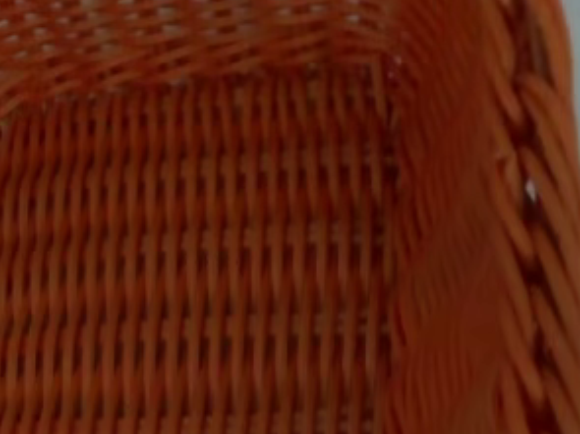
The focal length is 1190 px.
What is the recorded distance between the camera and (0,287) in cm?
35.0

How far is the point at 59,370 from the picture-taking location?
334 millimetres

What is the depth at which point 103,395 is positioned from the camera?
1.070 feet

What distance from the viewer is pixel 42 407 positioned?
0.330 meters

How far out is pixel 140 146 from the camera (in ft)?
1.179
